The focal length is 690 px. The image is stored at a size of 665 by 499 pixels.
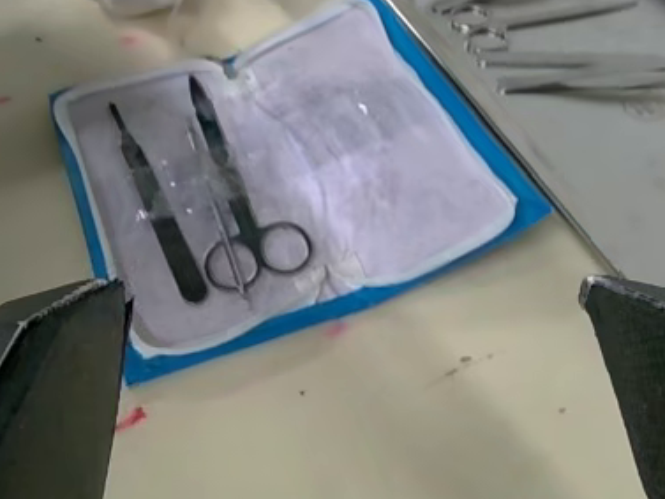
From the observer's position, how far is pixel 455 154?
316 millimetres

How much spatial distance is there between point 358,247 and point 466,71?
0.391 ft

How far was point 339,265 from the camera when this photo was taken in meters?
0.278

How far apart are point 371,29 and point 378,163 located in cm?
9.3

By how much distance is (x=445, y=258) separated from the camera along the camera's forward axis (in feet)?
0.927

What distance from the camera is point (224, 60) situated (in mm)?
353

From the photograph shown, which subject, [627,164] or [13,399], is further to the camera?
[627,164]

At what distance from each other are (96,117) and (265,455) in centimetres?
18.1

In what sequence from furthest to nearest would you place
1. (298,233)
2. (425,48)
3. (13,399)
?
1. (425,48)
2. (298,233)
3. (13,399)

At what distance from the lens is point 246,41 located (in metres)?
0.367

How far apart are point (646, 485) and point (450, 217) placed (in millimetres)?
210

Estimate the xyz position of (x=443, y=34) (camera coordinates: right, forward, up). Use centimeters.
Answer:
(6.1, 38.9, 11.9)

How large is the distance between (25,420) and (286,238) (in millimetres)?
222

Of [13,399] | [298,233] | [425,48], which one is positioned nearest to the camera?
[13,399]

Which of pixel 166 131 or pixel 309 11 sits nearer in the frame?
pixel 166 131

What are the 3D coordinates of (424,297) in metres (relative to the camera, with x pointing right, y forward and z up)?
(0.036, 0.277, -0.019)

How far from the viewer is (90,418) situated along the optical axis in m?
0.083

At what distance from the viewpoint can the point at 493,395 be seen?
0.836 ft

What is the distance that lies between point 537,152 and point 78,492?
0.280 meters

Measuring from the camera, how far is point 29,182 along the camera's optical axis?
0.298m

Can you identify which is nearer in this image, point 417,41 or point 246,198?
point 246,198

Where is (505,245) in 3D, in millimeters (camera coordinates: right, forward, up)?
(72, 295, 2)

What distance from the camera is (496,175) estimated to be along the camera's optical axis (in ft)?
1.005
